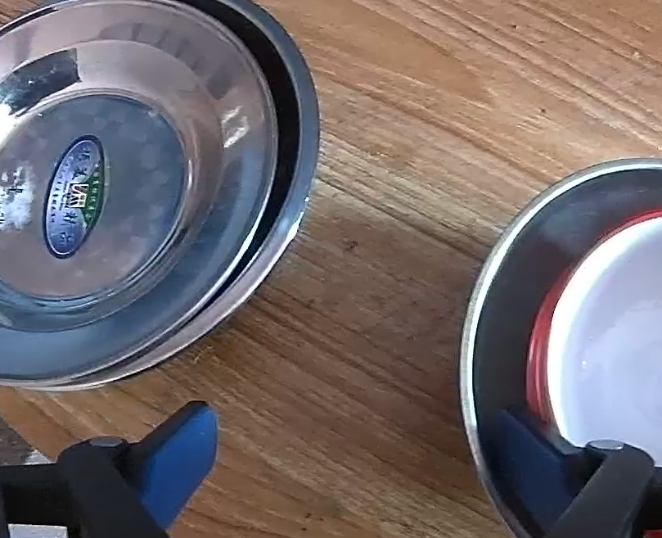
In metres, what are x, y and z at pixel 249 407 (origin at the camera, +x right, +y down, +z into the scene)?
(-0.027, 0.045, 0.197)

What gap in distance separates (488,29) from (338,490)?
0.195 meters

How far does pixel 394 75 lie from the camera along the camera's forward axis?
0.238 meters

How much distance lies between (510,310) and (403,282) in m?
0.062

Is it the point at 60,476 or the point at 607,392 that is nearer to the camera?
the point at 60,476

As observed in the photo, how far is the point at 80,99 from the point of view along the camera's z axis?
22.8 cm

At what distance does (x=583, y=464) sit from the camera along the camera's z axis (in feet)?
0.340

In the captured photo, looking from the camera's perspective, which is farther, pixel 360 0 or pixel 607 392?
pixel 360 0

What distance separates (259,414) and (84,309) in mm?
68

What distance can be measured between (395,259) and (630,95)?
0.128 m

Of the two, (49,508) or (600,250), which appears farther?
(600,250)

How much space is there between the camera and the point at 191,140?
21.9cm

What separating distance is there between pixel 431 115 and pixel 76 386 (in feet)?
0.528

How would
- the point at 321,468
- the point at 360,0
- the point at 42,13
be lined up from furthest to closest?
the point at 360,0
the point at 42,13
the point at 321,468

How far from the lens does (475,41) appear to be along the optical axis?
0.243 metres

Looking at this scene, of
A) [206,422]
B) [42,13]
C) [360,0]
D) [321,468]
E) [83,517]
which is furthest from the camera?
[360,0]

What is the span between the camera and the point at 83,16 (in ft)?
0.727

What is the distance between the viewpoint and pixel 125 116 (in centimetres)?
22.7

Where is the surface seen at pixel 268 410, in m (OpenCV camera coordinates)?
(-0.021, 0.046, 0.196)

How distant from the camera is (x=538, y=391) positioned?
13.8 centimetres

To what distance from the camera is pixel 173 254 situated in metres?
0.201

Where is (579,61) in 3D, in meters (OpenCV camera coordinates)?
(0.106, -0.090, 0.238)

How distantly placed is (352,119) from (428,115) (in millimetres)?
30
